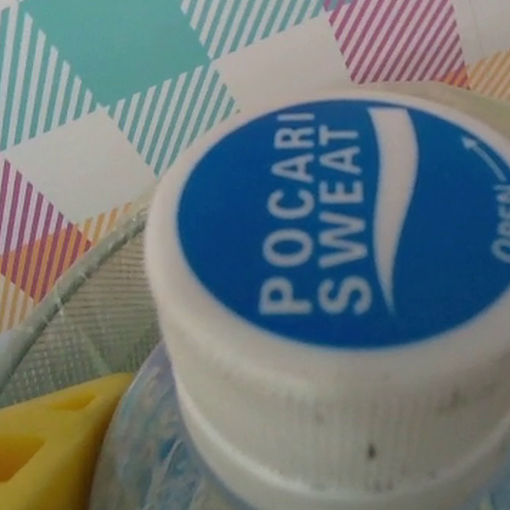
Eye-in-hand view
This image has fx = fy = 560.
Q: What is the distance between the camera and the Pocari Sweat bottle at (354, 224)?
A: Approx. 56 millimetres
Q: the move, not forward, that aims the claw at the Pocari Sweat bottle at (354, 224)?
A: Right by 1 millimetre, up by 45 millimetres
